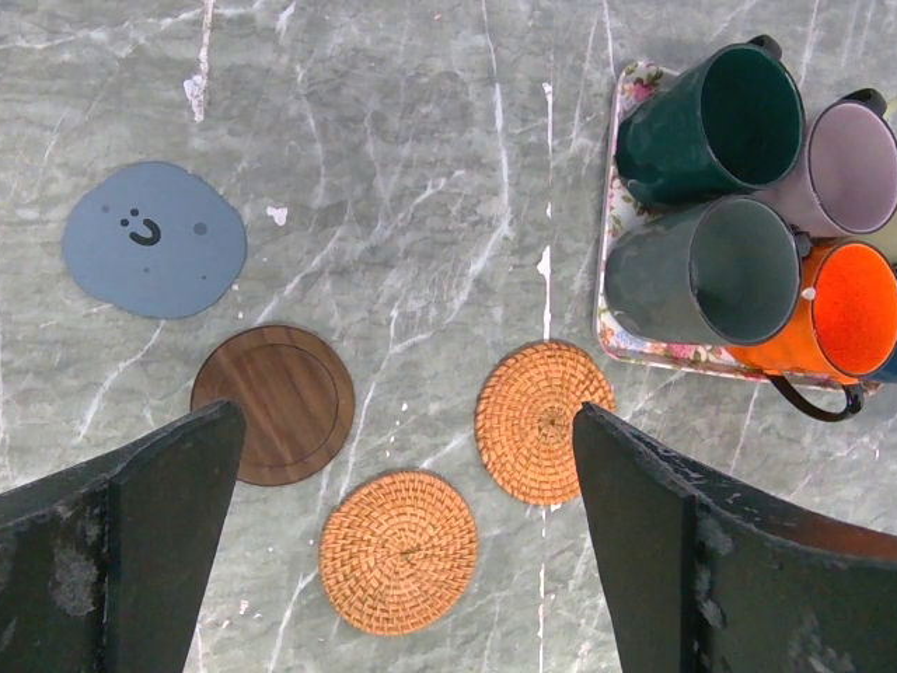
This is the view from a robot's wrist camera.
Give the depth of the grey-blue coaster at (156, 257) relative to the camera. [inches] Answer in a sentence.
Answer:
The grey-blue coaster at (156, 257) appears at a camera distance of 12.8 inches.
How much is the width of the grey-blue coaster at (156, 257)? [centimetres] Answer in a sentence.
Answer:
Side to side, the width of the grey-blue coaster at (156, 257) is about 8.5 centimetres.
